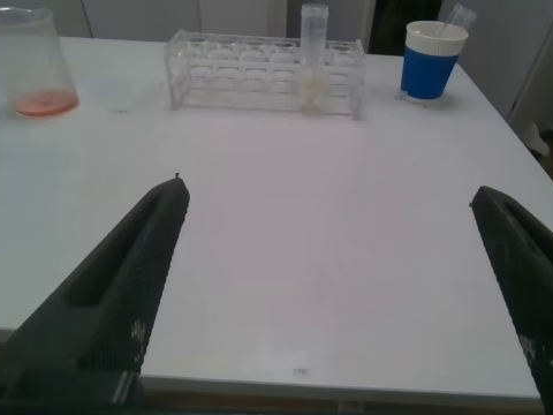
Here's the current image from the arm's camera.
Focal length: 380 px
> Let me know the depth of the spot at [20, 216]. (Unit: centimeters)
about 33.5 cm
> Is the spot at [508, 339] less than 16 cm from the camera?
no
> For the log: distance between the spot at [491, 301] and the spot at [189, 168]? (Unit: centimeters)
about 29.6 cm
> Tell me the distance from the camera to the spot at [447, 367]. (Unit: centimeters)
about 22.6 cm
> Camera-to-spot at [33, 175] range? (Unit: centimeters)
about 37.8 cm
